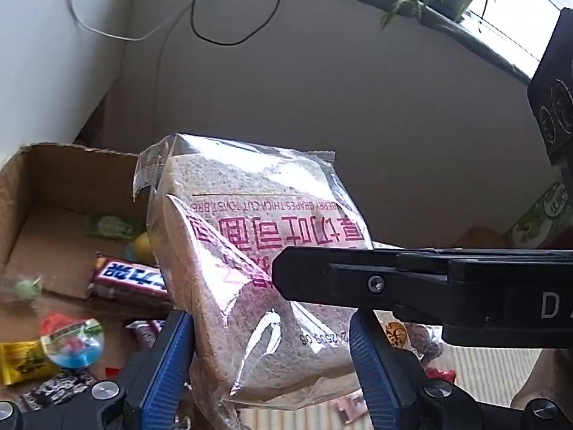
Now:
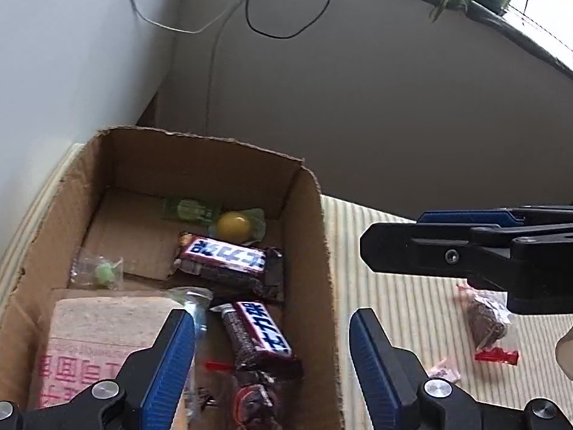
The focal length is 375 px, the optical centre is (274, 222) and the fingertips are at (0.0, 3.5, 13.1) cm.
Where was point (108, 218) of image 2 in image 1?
[33, 234]
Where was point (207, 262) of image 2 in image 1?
[119, 285]
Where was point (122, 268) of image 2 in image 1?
[41, 285]
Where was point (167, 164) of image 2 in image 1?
[89, 180]
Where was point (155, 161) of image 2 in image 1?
[78, 177]
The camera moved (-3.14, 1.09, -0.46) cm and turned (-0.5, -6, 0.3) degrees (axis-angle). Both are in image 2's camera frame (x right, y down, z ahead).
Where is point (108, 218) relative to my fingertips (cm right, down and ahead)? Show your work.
Same point in image 1: (33, 234)
Lens distortion: too large to triangulate
Depth ~ 26.4 cm
Right of the camera ~ -12.5 cm
Down from the camera ~ -0.3 cm
From the fingertips = (right, down, depth) - fingertips = (-12.5, -0.3, 26.4) - (0.0, 3.5, 13.1) = (-12.5, -3.8, 13.3) cm
Would the fingertips close on that exact spot? no
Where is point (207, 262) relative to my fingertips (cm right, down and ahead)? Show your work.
Same point in image 1: (119, 285)
Lens distortion: too large to triangulate
Depth ~ 23.9 cm
Right of the camera = (x - centre x) * depth / focal length = (207 - 274) * 23.9 / 375 = -4.3 cm
Down from the camera = (y - centre y) * depth / focal length = (262 - 222) * 23.9 / 375 = 2.5 cm
From the fingertips = (right, down, depth) - fingertips = (-4.3, 2.5, 23.9) - (0.0, 3.5, 13.1) = (-4.3, -1.0, 10.8) cm
Would the fingertips close on that exact spot? no
